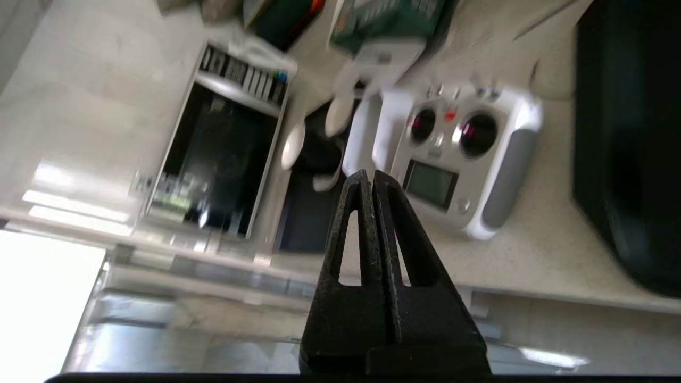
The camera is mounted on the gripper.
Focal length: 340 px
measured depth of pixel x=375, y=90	61.2 centimetres
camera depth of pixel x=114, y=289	67.6 centimetres
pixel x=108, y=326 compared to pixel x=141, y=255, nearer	pixel x=108, y=326
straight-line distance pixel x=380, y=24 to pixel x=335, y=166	27.1 centimetres
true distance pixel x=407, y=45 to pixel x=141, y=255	70.7 centimetres
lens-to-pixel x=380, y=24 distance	61.6 centimetres
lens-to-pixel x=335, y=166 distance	67.5 centimetres
